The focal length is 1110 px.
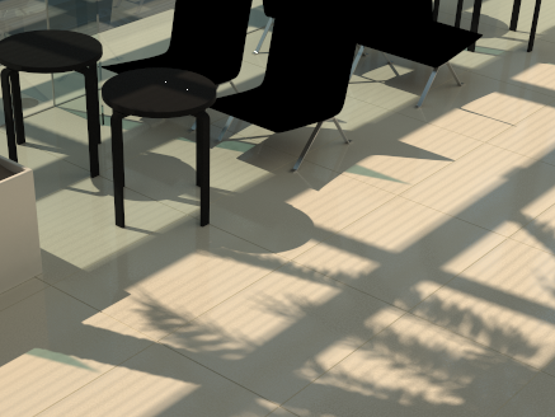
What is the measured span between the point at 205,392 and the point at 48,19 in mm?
3697

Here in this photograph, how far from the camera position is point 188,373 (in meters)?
5.51

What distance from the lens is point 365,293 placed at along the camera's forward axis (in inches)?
247

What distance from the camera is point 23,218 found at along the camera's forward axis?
605 centimetres

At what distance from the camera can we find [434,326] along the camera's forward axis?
5.99 meters

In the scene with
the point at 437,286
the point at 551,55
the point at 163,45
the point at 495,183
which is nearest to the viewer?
the point at 437,286

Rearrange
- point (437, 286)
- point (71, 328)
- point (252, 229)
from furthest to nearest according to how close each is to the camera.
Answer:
point (252, 229)
point (437, 286)
point (71, 328)

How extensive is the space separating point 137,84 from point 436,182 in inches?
83.6

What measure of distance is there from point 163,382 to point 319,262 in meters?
1.47

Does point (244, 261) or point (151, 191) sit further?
point (151, 191)

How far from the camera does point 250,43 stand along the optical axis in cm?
973

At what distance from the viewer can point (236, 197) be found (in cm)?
722

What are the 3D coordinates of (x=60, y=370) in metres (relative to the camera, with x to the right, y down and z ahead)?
(-1.09, 0.81, 5.49)

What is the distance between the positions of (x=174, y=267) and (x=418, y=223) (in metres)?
1.62

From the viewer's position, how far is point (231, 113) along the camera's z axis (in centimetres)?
753

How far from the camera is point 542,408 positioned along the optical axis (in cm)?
538

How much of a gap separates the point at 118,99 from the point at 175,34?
2.19 m

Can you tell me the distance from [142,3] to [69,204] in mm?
2335

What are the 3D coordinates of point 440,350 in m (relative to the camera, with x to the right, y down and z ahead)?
(0.86, 0.74, 5.79)

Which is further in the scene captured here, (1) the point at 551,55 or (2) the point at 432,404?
(1) the point at 551,55

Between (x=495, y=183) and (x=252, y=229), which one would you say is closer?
(x=252, y=229)

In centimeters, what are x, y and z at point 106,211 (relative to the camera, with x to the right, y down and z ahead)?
(-107, 3, 698)

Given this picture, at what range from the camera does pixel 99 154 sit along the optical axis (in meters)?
7.70
